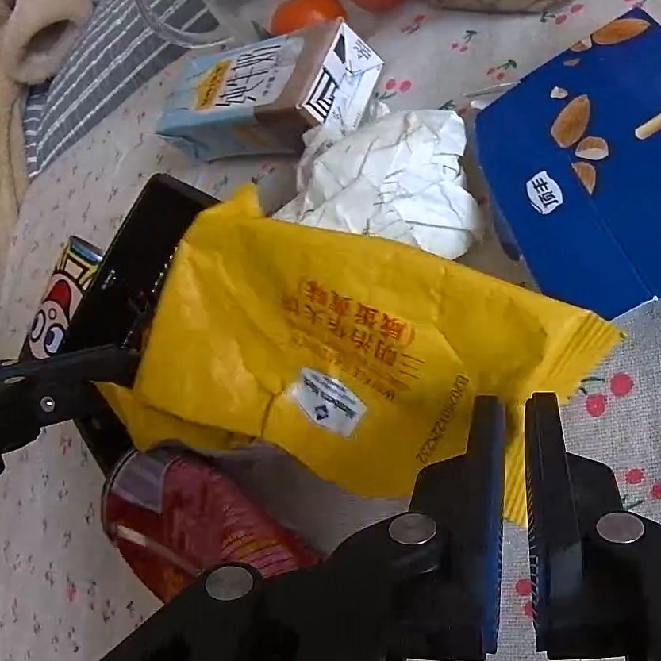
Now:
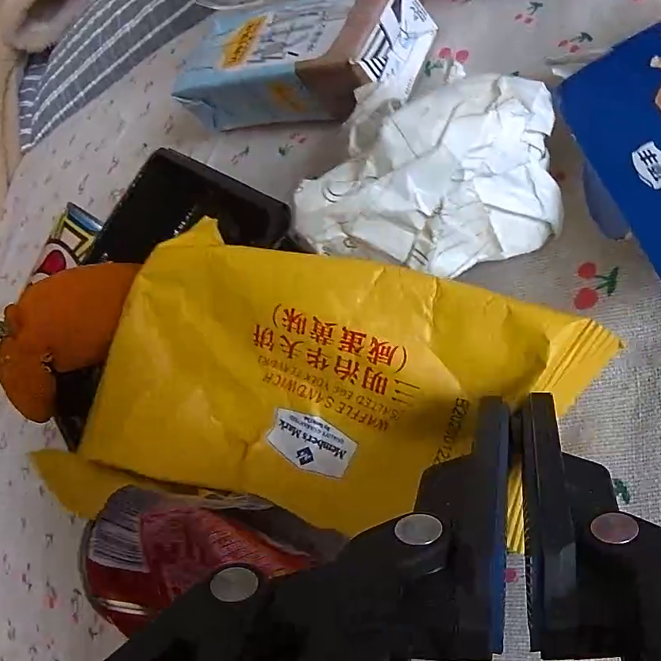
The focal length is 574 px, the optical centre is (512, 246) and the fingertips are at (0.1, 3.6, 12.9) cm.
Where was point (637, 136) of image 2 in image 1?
[532, 165]
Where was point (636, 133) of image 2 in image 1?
[531, 162]
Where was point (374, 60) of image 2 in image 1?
[320, 102]
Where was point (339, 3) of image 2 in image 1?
[289, 49]
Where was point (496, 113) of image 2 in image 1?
[406, 143]
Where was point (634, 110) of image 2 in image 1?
[532, 140]
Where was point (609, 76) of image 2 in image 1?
[514, 108]
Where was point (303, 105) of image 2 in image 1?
[267, 141]
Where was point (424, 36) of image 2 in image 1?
[369, 72]
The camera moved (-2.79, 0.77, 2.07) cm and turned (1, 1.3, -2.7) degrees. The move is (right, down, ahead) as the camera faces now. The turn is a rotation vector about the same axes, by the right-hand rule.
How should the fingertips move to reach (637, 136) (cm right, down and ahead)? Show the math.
Same point in image 1: (532, 165)
Lens distortion: small
Corrected for the turn = (532, 165) rotated by (-1, -1.3, 2.7) degrees = (522, 176)
Shift in x = 522 - 637 = -115 px
Pixels from centre = 522 - 512 = 10 px
Depth = (focal length * move right - pixels from centre * move ahead) / shift = (574 * (-2.79) - 10 * 2.07) / (-115) = (-1601.46 - 20.7) / (-115) = -1622.16 / (-115) = 14.1 cm
Right of the camera ~ 3.2 cm
Down from the camera ~ -2.8 cm
Offset = (right, down, depth) - fingertips = (3.2, -2.8, 14.1) - (0.1, 3.6, 12.9) = (3.1, -6.4, 1.2) cm
If I closed now, would that point be between the fingertips? no
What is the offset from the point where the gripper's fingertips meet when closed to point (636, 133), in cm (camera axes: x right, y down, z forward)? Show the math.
Same point in image 1: (531, 162)
Lens distortion: small
Corrected for the turn = (531, 162) rotated by (-1, -1.3, 2.7) degrees = (522, 173)
Shift in x = 522 - 636 = -114 px
Pixels from centre = 522 - 512 = 10 px
Depth = (focal length * move right - pixels from centre * move ahead) / shift = (574 * (-2.79) - 10 * 2.07) / (-114) = (-1601.46 - 20.7) / (-114) = -1622.16 / (-114) = 14.2 cm
Right of the camera ~ 3.2 cm
Down from the camera ~ -2.9 cm
Offset = (right, down, depth) - fingertips = (3.2, -2.9, 14.2) - (0.1, 3.6, 12.9) = (3.1, -6.5, 1.3) cm
If I closed now, would that point be between the fingertips? no
